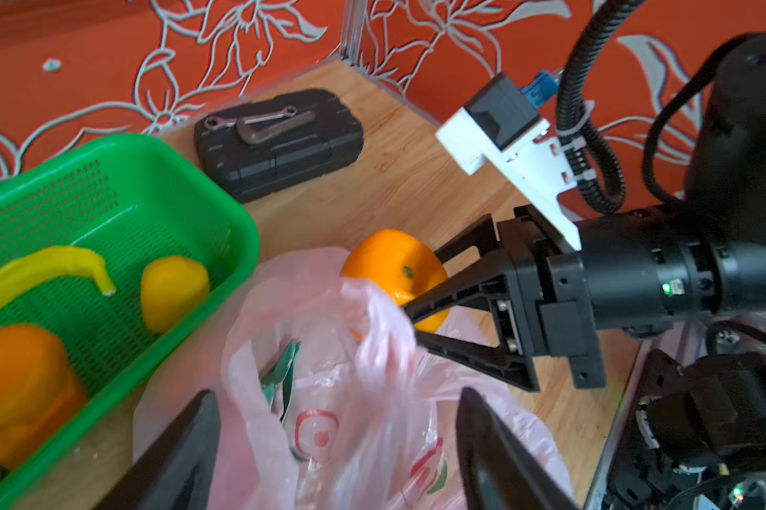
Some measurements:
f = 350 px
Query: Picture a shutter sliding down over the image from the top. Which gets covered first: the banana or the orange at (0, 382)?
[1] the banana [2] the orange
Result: [1]
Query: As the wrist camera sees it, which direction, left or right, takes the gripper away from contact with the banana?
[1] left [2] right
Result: [2]
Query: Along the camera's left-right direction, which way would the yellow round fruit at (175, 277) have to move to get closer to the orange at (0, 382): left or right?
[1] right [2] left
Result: [2]
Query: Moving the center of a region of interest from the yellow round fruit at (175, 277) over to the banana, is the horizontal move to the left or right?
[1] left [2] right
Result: [1]
